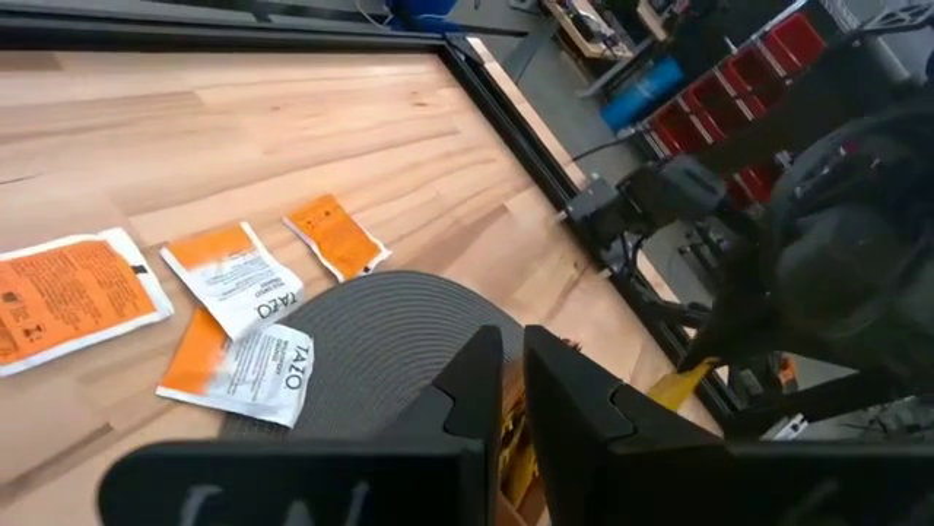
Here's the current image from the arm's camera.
How much approach distance remains between the fingertips and the orange-and-white Tazo sachet at (248, 290) in centimetres? Roughly 19.4 centimetres
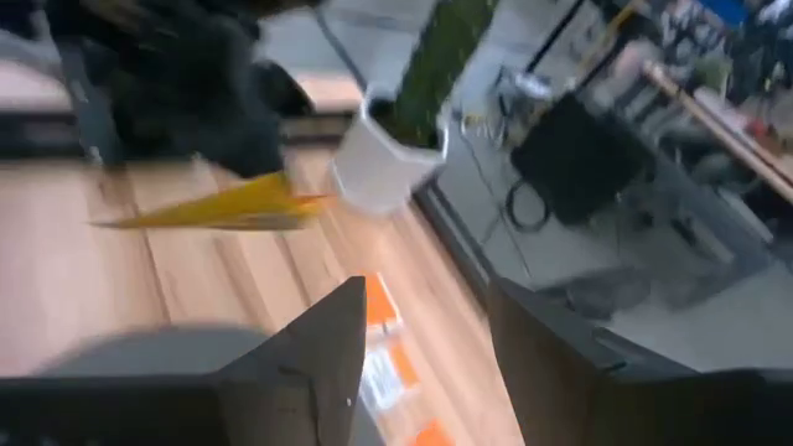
How much approach distance remains between the fingertips and the white pot at (381, 169) in centimetres? Roughly 42.4 centimetres
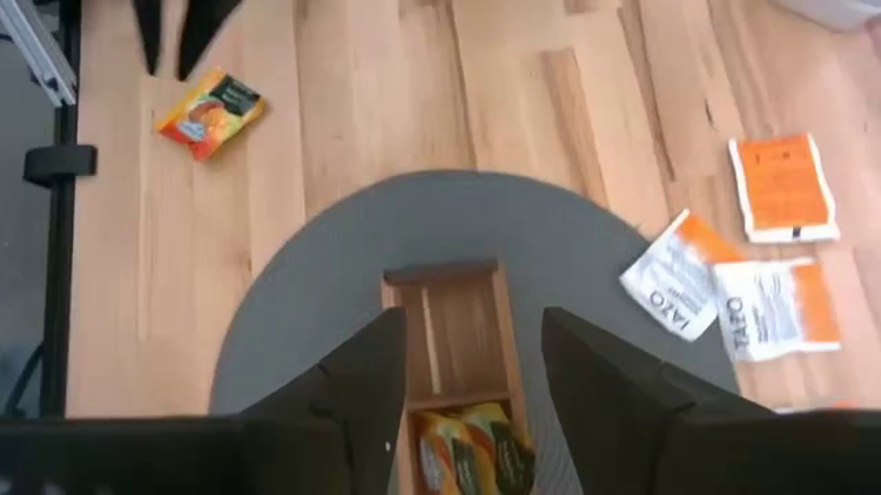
How much approach distance remains between the fingertips and the white pot at (843, 21) in centimetres? Roughly 28.6 centimetres
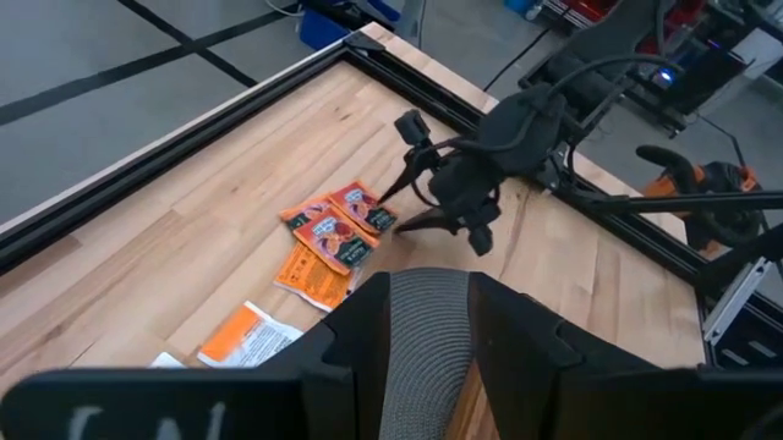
How much approach distance remains between the fingertips and the orange tea sachet at (355, 199) in centimetres? Roughly 37.9 centimetres
